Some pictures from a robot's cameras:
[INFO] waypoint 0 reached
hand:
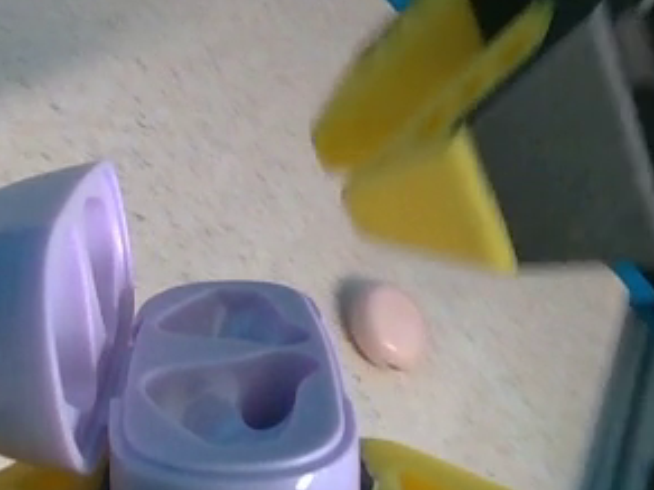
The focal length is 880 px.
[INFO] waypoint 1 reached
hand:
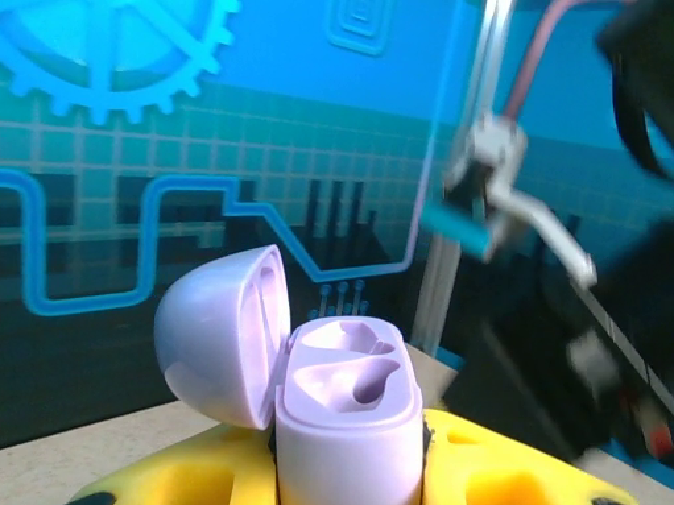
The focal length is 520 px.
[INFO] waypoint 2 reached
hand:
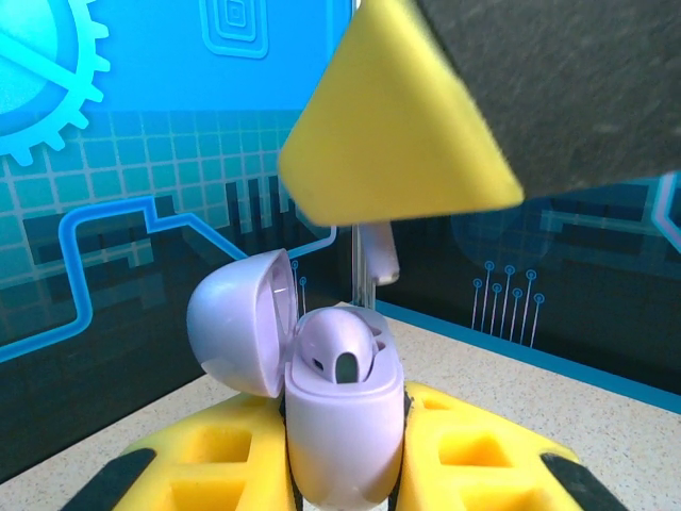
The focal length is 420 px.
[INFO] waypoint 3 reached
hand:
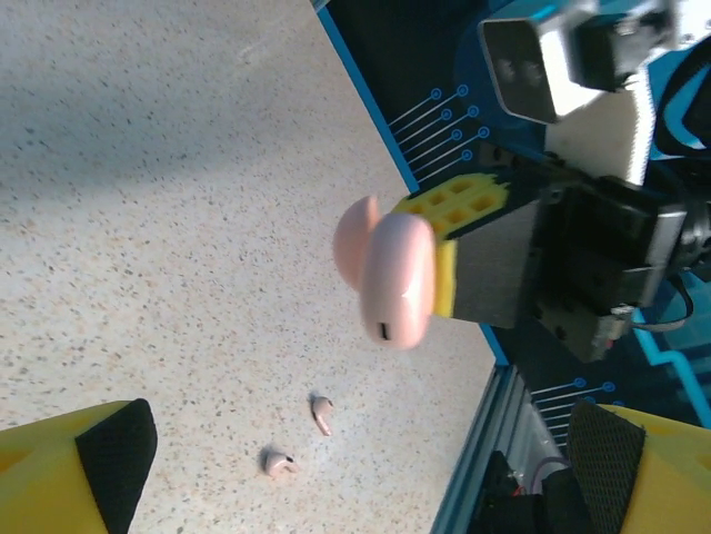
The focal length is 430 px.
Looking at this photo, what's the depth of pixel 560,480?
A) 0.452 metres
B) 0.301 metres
A
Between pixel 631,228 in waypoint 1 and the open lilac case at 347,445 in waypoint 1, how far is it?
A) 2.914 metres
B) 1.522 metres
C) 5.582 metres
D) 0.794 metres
D
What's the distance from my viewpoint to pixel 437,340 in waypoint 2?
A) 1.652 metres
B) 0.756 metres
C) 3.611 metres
B
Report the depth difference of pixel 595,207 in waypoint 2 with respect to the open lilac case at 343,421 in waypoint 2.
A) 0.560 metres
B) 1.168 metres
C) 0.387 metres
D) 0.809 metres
A
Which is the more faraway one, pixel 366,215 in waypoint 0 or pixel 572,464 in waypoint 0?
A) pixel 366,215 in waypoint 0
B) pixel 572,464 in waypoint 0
B
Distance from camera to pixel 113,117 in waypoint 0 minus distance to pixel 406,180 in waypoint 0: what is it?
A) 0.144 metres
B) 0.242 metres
B
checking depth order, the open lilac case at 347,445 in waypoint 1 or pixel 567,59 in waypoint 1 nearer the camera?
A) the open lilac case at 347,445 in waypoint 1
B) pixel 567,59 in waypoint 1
A
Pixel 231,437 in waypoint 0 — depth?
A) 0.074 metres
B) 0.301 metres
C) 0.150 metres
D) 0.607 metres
A
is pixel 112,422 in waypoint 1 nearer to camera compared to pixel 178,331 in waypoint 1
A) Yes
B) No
B
